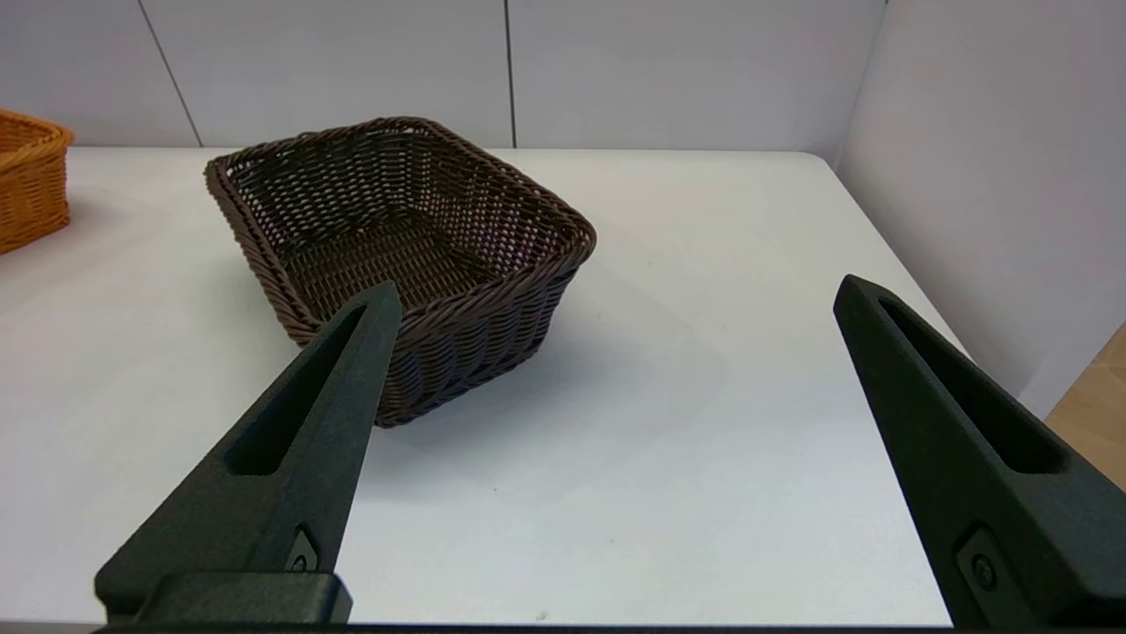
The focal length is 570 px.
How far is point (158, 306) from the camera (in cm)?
48.2
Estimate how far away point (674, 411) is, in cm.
38.8
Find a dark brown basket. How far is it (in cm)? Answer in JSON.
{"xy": [365, 203], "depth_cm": 53.8}
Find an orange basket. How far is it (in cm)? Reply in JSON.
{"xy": [21, 210], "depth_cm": 53.2}
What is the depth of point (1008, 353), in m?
0.441
